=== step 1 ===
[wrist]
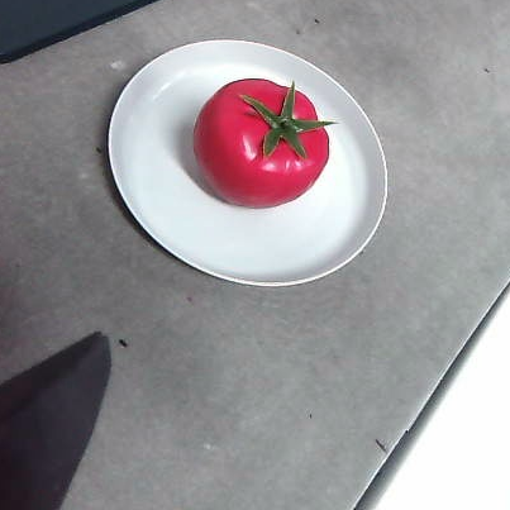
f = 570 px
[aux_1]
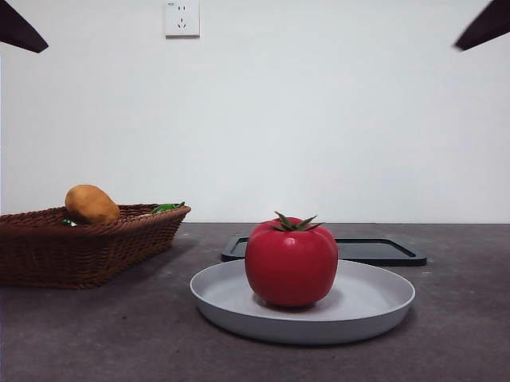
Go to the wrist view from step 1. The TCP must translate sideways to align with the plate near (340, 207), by 0.01 metres right.
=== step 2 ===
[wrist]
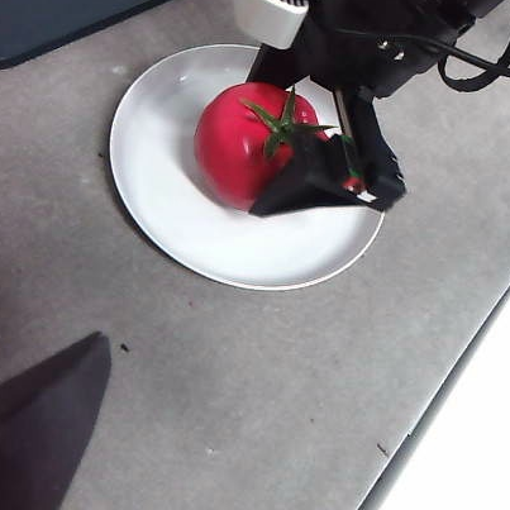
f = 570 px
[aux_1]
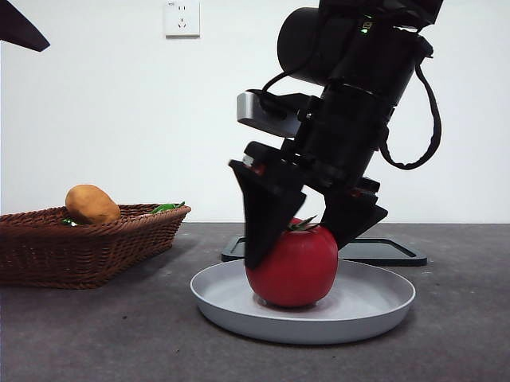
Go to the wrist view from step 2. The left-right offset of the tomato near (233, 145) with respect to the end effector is 0.05 metres left.
